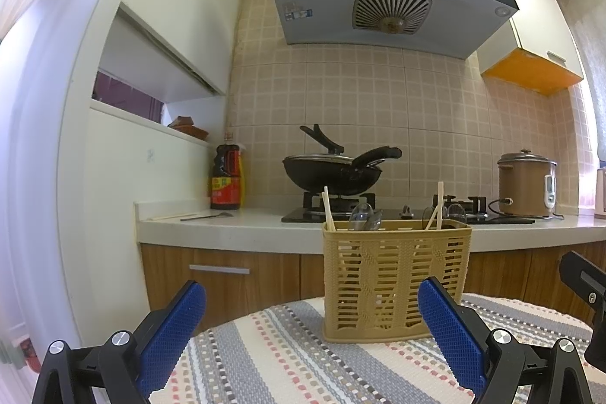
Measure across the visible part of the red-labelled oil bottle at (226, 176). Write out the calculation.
True size ≈ 11.1 cm
Edges: (211, 176), (241, 177)
Size in pixels = √((241 − 211)² + (177 − 176)²) = 30 px
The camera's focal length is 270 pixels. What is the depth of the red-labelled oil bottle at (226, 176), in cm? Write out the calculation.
Distance from the camera = focal length × true size ÷ size in pixels = 270 × 11.1 ÷ 30 = 99.9 cm
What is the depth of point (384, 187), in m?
1.087
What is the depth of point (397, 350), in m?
0.274
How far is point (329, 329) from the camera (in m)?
0.304
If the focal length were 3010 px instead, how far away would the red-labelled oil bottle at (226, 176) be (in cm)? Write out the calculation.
Distance from the camera = focal length × true size ÷ size in pixels = 3010 × 11.1 ÷ 30 = 1113.7 cm
